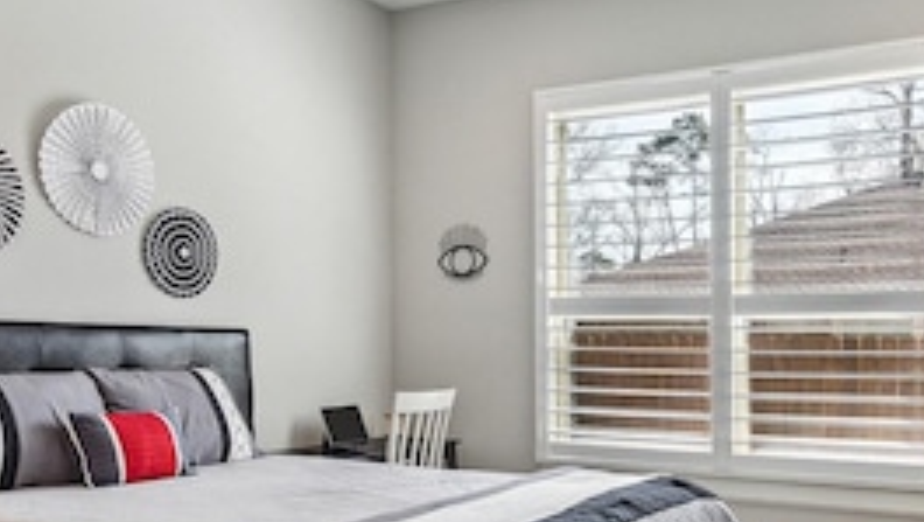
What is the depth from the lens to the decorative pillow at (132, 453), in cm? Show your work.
Edge pixels: (72, 445), (182, 446)
Physical size across the line of sight ≈ 33.9 cm
Apparent size = √((182 − 72)² + (446 − 445)²) = 110 px
Focal length ≈ 970 px
Depth = focal length × physical size ÷ apparent size = 970 × 33.9 ÷ 110 = 298.9 cm
